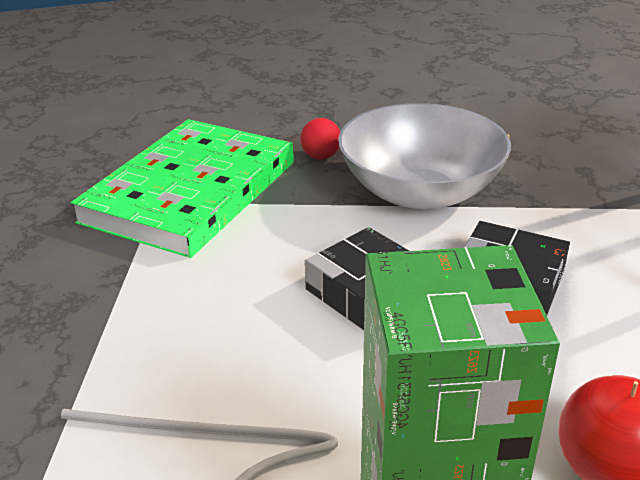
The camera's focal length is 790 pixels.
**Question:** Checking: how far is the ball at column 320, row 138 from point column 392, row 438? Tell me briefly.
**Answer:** They're about 50.3 cm apart.

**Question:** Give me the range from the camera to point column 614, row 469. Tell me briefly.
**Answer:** About 44.8 cm.

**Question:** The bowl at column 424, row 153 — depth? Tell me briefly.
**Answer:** It's roughly 81.5 cm from the lens.

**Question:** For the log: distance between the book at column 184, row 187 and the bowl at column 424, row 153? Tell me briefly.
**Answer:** About 24.9 cm.

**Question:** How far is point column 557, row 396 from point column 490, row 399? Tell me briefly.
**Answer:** Approximately 24.2 cm.

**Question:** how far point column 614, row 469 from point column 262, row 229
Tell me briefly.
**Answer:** Somewhere around 38.0 cm.

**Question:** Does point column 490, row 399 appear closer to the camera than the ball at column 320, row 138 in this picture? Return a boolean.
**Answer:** True

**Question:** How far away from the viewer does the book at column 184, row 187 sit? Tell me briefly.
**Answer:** Around 74.4 cm.

